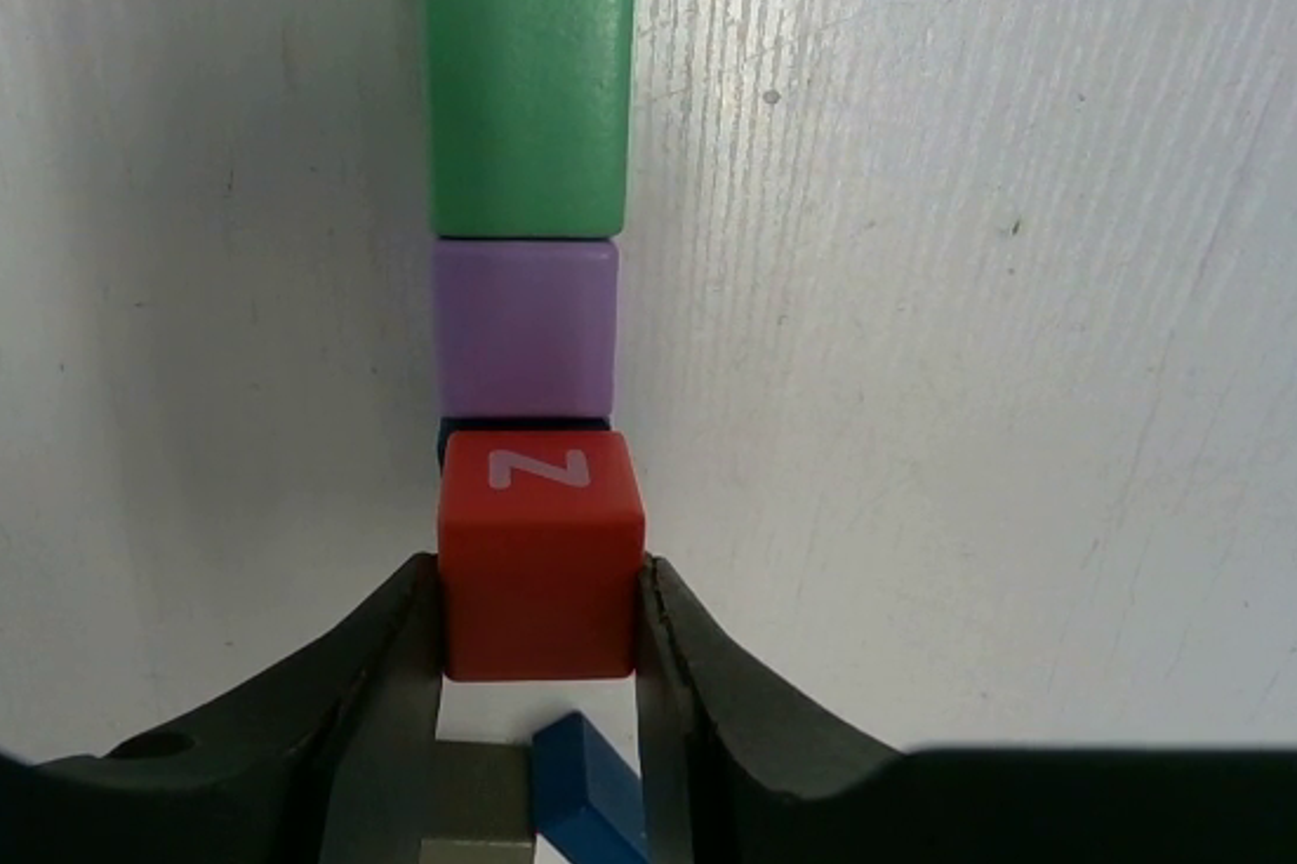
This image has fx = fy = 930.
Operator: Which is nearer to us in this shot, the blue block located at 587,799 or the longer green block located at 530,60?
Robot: the longer green block
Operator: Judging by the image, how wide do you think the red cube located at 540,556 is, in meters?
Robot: 0.029 meters
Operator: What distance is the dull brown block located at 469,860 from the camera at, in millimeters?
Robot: 205 millimeters
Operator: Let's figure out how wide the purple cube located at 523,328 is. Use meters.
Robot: 0.028 meters
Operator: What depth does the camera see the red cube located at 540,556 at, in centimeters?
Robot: 13.2 centimeters
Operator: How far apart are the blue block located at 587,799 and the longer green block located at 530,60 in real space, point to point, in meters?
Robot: 0.149 meters
